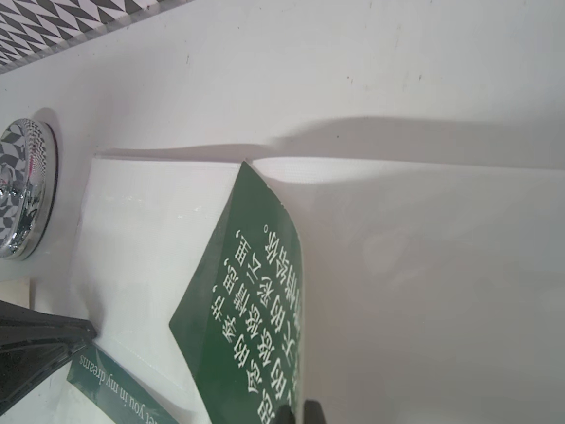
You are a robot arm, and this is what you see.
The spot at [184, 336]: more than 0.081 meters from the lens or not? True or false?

true

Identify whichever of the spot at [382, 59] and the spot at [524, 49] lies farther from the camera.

the spot at [382, 59]

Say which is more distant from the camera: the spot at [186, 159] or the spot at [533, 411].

the spot at [186, 159]

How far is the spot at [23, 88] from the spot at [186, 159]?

0.388 meters

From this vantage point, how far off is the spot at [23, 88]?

0.441 meters

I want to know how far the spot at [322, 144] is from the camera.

0.171 meters

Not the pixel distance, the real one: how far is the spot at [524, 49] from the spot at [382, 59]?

0.056 meters

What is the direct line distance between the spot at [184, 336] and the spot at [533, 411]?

0.157 meters

